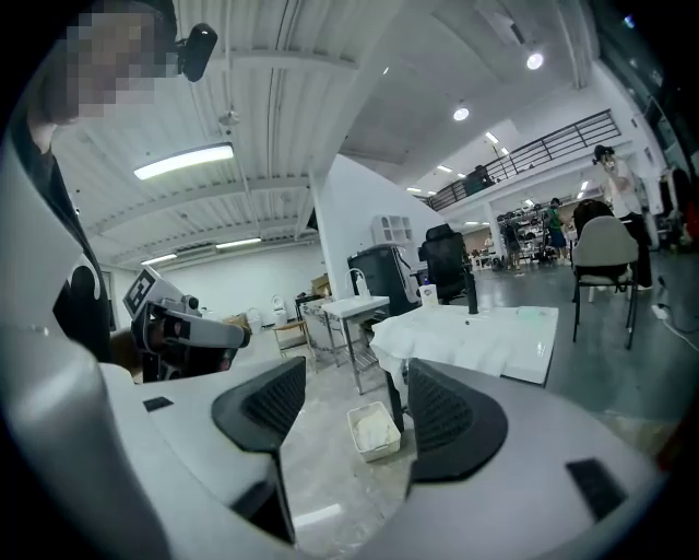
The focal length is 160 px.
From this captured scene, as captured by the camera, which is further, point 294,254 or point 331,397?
point 294,254

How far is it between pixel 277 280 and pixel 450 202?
737.1 cm

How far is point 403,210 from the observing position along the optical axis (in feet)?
12.923

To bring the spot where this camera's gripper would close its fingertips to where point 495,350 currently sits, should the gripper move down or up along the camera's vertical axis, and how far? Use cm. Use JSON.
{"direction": "down", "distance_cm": 12.7}

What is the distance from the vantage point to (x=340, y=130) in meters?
1.469

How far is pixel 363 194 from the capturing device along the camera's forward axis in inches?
135.92

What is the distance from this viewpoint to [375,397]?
123.4 centimetres

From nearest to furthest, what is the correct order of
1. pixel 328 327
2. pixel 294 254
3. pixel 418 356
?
pixel 418 356 → pixel 328 327 → pixel 294 254

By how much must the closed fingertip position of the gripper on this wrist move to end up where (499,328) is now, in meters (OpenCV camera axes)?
(0.544, 0.130, 0.358)

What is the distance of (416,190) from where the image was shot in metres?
6.719

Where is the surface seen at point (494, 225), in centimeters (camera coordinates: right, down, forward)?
(487.2, -179.3, 444.8)

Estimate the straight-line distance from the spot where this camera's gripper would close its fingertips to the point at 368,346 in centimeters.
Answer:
167.0

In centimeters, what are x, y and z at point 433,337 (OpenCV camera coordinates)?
(26.5, 19.3, 48.7)

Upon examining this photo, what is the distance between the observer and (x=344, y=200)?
10.464 ft

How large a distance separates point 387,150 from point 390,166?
0.886 m

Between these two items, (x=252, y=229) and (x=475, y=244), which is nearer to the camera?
(x=252, y=229)

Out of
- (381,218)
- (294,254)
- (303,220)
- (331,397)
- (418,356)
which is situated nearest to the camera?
(418,356)

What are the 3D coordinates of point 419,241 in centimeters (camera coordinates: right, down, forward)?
(177.8, -96.7, 405.3)

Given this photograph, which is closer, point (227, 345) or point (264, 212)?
point (227, 345)

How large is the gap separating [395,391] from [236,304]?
5368 mm

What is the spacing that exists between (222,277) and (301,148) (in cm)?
460.1

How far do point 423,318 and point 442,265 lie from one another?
1342 millimetres

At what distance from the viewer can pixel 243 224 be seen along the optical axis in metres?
3.610

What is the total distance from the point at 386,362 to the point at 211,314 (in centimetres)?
572.9

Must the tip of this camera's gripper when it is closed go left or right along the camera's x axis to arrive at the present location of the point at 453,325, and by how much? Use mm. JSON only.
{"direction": "right", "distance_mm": 460}

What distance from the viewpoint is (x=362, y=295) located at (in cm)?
171.0

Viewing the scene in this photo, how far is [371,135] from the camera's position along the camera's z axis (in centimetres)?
439.4
